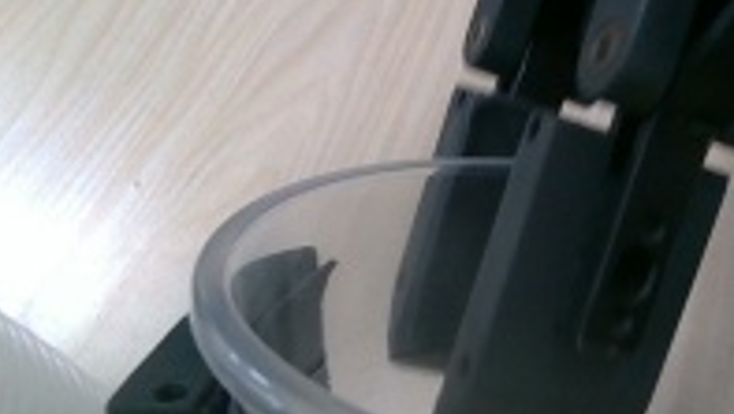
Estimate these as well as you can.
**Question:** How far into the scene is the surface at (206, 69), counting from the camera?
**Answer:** 30.1 centimeters

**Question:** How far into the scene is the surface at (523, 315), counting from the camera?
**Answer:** 8.5 centimeters

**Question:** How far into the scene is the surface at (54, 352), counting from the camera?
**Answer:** 19.1 centimeters

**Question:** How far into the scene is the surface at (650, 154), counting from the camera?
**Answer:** 7.9 centimeters

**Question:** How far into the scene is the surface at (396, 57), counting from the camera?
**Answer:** 26.9 centimeters

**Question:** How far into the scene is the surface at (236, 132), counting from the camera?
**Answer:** 27.2 centimeters

